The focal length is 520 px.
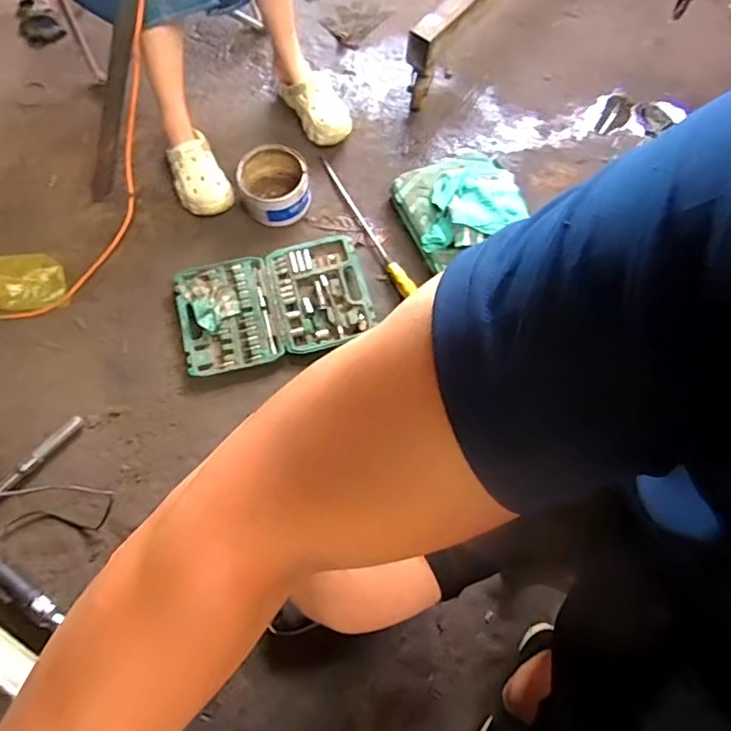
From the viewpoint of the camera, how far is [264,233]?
119.3 centimetres

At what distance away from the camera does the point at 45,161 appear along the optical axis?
4.053 feet

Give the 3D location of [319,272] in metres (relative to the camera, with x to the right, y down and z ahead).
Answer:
(-0.099, -0.198, 1.111)

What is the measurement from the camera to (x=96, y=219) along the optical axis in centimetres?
114.7

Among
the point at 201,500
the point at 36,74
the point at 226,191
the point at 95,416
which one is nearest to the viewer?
the point at 201,500

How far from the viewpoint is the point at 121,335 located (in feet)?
3.504

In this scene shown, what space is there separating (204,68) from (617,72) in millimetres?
1065

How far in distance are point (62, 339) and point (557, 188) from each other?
45.68 inches

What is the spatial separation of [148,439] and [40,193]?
676 mm

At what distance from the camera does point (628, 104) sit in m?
1.365

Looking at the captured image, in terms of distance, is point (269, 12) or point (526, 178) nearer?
point (269, 12)

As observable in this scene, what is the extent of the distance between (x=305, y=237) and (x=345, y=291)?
210 millimetres

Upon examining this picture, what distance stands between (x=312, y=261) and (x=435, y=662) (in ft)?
2.619

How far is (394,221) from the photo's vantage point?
1.180m

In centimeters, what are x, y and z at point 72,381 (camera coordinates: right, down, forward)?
(-58.9, 3.1, 103.3)

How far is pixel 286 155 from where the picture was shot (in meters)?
1.179

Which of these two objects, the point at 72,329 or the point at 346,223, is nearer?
the point at 72,329

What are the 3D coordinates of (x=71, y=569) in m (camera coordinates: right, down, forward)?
(-0.517, 0.358, 0.904)

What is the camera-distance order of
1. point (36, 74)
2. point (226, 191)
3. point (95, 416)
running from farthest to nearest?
point (36, 74) > point (226, 191) > point (95, 416)

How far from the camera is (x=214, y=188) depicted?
45.45 inches

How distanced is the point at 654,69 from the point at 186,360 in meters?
1.412

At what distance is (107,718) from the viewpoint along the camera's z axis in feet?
0.797

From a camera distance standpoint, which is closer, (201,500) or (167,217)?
(201,500)
